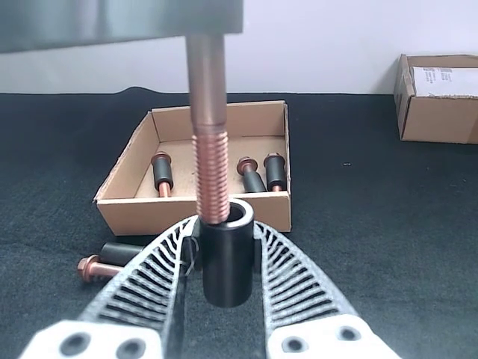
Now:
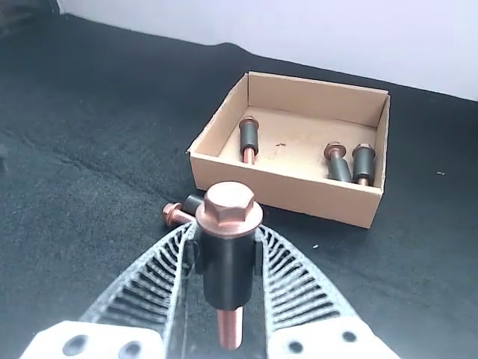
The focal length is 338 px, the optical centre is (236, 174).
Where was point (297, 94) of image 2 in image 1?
hidden
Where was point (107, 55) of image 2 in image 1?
[9, 123]
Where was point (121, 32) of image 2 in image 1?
[24, 98]
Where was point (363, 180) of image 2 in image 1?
[276, 187]
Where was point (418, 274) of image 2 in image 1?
[341, 263]
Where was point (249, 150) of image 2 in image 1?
[164, 184]
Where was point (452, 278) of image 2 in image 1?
[372, 258]
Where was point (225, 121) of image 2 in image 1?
[134, 161]
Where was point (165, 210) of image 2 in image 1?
[80, 266]
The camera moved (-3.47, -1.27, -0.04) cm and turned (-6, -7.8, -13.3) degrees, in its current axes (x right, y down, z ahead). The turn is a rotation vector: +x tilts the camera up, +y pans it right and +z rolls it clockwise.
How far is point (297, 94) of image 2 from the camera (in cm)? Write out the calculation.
In image 1: hidden, so can't triangulate
Depth ≈ 37.5 cm
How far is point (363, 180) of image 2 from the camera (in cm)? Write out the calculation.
In image 1: (276, 187)
Lens distortion: small
With the camera's turn undone = (276, 187) rotated by (6, 7.8, 13.3) degrees = (323, 166)
Shift in x = 323 - 363 = -40 px
Pixels from centre = 323 - 236 = 87 px
Depth = (focal length × move right - pixels from centre × move ahead) / shift = (338 × (-3.47) - 87 × (-0.04)) / (-40) = (-1172.86 - (-3.48)) / (-40) = -1169.38 / (-40) = 29.2 cm
